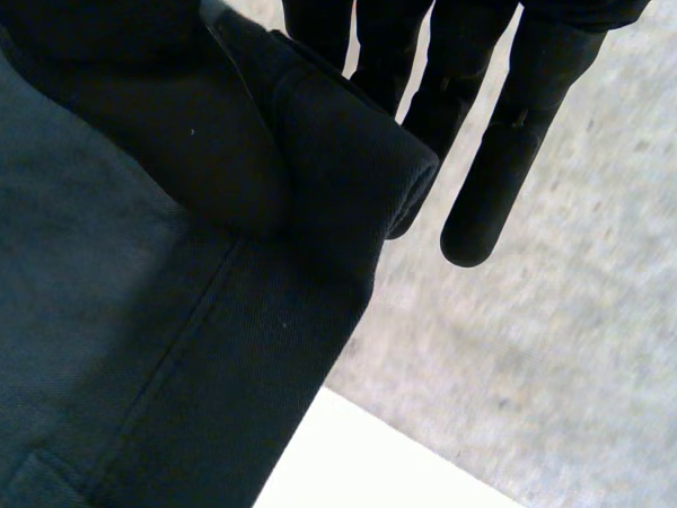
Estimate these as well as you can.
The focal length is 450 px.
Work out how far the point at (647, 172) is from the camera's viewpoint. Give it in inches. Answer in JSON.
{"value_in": 19.7}
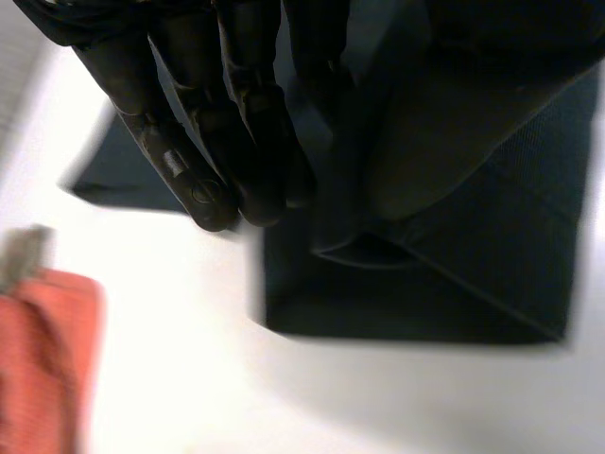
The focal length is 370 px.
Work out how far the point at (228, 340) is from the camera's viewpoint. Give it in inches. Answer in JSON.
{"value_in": 9.8}
